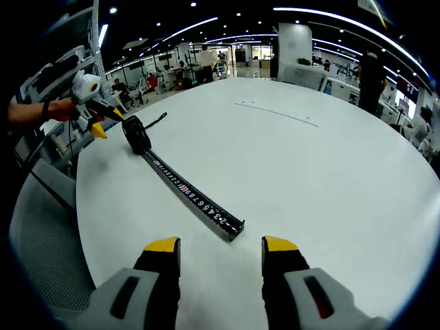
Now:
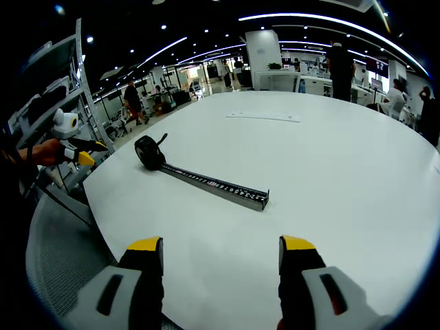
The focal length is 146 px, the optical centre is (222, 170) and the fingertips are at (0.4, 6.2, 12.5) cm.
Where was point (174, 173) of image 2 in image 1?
[153, 164]
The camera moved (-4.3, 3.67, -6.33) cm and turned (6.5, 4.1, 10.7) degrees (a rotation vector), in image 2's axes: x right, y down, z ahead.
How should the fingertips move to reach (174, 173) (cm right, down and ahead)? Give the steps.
Same point in image 1: (153, 164)
Lens distortion: too large to triangulate
Depth ≈ 30.6 cm
Right of the camera ≈ -10.4 cm
Down from the camera ≈ 0.8 cm
From the fingertips = (right, down, depth) - fingertips = (-10.4, 0.8, 30.6) - (0.4, 6.2, 12.5) = (-10.8, -5.4, 18.1) cm
Would closing now pinch that exact spot? no
